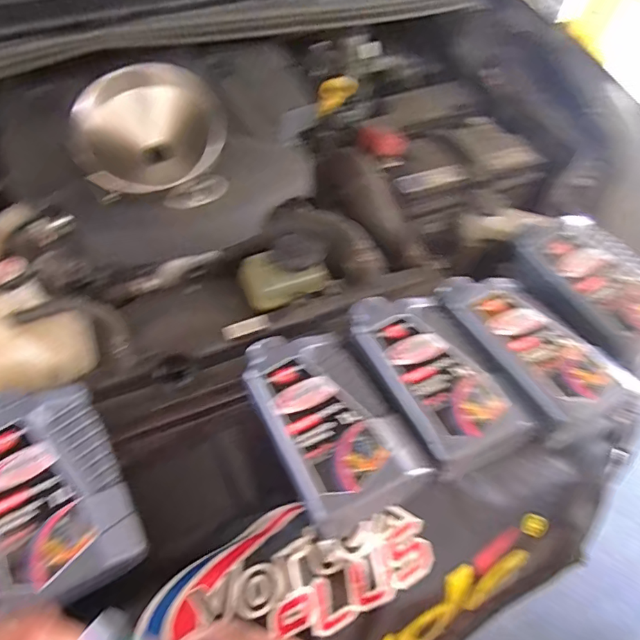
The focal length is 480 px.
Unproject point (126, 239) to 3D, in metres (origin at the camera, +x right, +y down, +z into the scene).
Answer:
(-0.271, -0.112, 0.660)

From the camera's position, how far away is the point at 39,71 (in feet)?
2.351

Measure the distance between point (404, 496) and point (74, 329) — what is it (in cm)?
43.7

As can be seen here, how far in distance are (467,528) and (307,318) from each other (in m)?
0.301

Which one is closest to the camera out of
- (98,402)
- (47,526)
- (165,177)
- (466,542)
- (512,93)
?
(47,526)

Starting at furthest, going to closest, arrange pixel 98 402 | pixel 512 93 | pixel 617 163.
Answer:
pixel 512 93 → pixel 617 163 → pixel 98 402

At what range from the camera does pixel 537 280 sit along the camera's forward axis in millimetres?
613

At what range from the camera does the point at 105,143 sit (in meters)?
0.648

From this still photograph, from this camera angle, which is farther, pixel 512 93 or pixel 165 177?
pixel 512 93

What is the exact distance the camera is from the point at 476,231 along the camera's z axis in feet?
2.446

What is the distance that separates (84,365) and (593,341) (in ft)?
2.019

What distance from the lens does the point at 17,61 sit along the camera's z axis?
2.243 feet

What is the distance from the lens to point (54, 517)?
415mm

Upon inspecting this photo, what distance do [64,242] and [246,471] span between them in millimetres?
449

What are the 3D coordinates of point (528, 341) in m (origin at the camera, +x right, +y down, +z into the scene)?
(0.228, 0.023, 0.526)

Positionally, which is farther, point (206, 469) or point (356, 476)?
point (206, 469)

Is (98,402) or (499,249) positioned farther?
(499,249)

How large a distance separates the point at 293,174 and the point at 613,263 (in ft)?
1.455

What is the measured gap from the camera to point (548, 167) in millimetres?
827

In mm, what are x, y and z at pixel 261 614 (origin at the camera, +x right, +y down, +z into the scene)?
(-53, 264, 420)

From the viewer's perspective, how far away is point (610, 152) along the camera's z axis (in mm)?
785

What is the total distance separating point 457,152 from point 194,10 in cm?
51.0

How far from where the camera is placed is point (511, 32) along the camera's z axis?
0.929 metres
